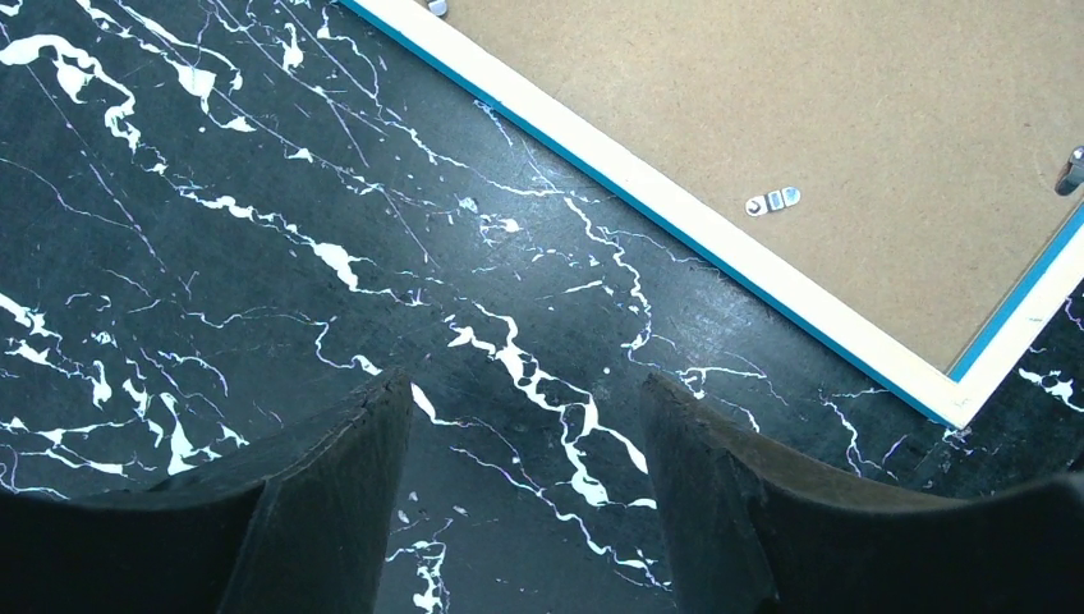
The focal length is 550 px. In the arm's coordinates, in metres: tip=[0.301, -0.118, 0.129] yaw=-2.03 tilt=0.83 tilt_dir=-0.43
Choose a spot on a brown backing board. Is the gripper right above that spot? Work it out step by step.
Brown backing board: at (890, 105)
Where the gripper would land: (533, 339)
Offset right in the picture ≈ 0.157 m
Offset up in the picture ≈ 0.106 m
Picture right, in the arm's axes = (cos(yaw), sin(yaw)) = (cos(-2.03), sin(-2.03)) = (-0.443, -0.896)
Picture up, in the arm's axes = (-sin(yaw), cos(yaw)) = (0.896, -0.443)
Move = offset right · picture right + offset up · picture up = 0.157 · (-0.443, -0.896) + 0.106 · (0.896, -0.443) = (0.025, -0.188) m
Goal = tip + move = (0.301, -0.118) + (0.025, -0.188) = (0.326, -0.306) m
Length of the move = √(0.025² + (-0.188)²) = 0.190 m
Lined up (within 0.02 m)? 0.190 ≥ 0.02, so no
